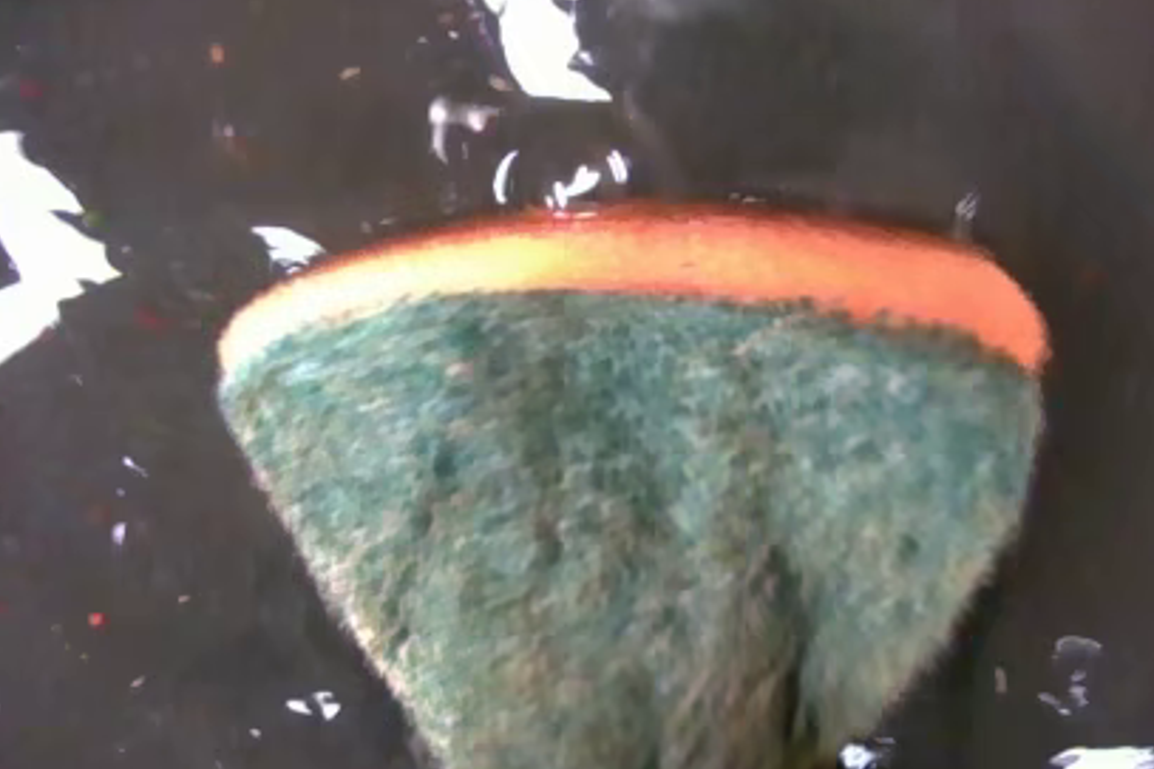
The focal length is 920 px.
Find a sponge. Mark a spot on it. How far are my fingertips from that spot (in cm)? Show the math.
Where the fingertips would meet: pixel (647, 748), depth ≈ 9.5 cm
Sponge: pixel (639, 432), depth ≈ 7.4 cm
Forward = object depth − fingertip depth = 7.4 − 9.5 = -2.1 cm
Right of the fingertips ≈ 0.0 cm
Down from the fingertips ≈ -3.3 cm
Straight-line distance = √(forward² + right² + down²) = √((-2.1)² + 0.0² + (-3.3)²) = 3.9 cm
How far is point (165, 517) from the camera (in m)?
0.088
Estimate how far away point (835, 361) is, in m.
0.075
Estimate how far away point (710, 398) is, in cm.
7.4
